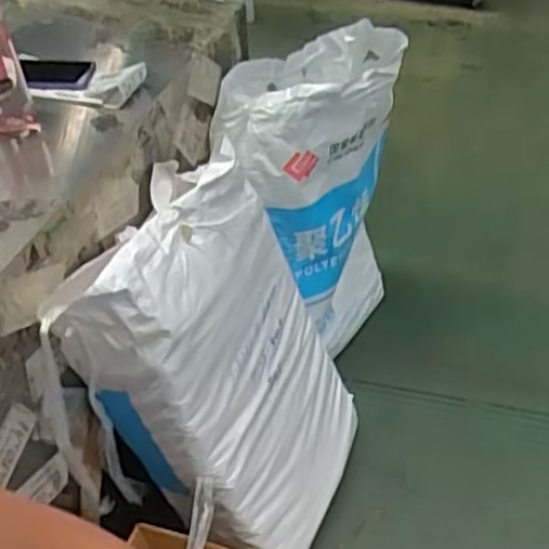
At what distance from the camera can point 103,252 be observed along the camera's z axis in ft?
3.699

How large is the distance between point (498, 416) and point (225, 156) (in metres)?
0.944

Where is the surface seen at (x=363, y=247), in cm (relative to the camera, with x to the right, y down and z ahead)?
(23.0, -7.0, 188.8)

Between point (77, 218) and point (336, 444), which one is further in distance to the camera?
point (336, 444)

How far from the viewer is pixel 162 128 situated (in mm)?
1278

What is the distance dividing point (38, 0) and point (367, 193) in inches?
30.66

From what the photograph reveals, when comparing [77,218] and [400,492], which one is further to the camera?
[400,492]

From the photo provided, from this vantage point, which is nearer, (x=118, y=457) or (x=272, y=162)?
(x=118, y=457)

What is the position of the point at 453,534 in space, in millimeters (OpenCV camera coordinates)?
(371, 538, 1528)

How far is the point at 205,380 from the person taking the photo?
116.3 centimetres

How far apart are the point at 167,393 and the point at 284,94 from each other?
57.0 cm

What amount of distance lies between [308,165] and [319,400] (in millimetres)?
468

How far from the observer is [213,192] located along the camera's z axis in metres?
1.177

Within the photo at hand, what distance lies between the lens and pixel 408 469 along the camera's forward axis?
1648 mm

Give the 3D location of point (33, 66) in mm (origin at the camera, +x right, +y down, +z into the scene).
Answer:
(-403, -348, 1242)

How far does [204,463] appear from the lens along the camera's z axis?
121.2 cm

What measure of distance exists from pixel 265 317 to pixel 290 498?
341mm

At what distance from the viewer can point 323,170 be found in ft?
4.715

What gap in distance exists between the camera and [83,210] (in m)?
1.084

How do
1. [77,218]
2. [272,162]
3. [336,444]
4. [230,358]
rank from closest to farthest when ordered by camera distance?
[77,218] → [230,358] → [272,162] → [336,444]

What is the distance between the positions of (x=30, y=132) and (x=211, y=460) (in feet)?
1.932

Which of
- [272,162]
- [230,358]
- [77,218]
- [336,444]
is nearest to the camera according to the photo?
[77,218]

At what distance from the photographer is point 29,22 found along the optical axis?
141.6 centimetres
